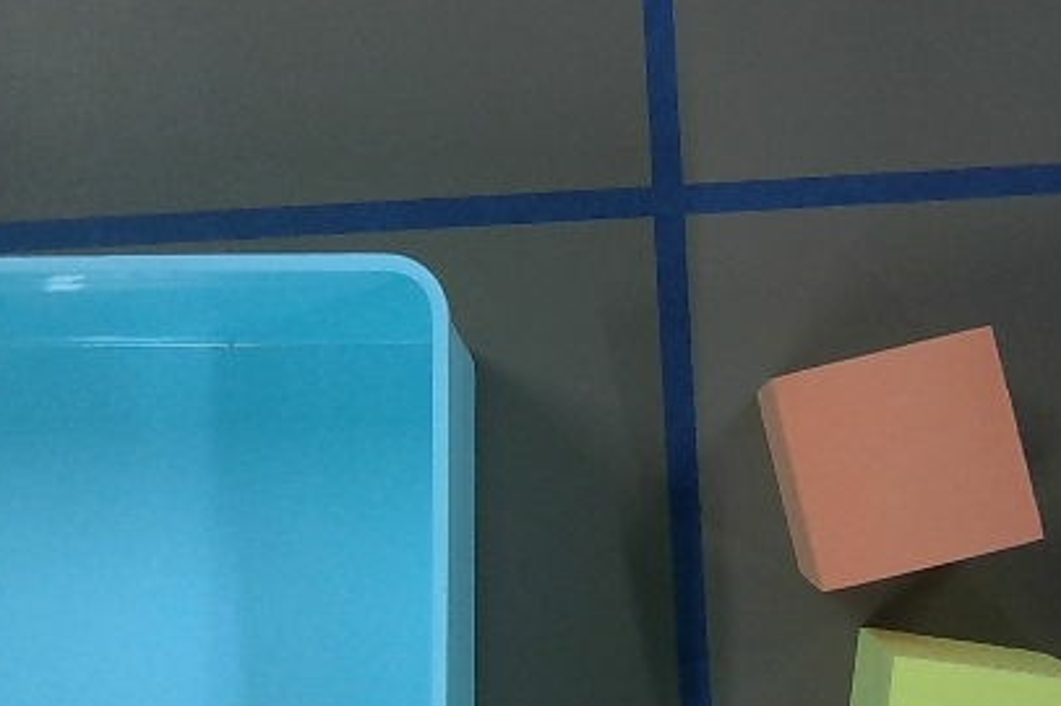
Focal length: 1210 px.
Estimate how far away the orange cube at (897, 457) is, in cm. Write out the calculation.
True size: about 5.9 cm
Edges: (873, 355), (924, 565)
Size in pixels = sqrt((924 - 873)^2 + (565 - 355)^2) = 216 px
Distance = focal length * true size / size in pixels = 1210 * 5.9 / 216 = 33.1 cm
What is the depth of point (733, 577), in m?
0.391
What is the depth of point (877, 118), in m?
0.396
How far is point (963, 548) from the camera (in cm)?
33.1
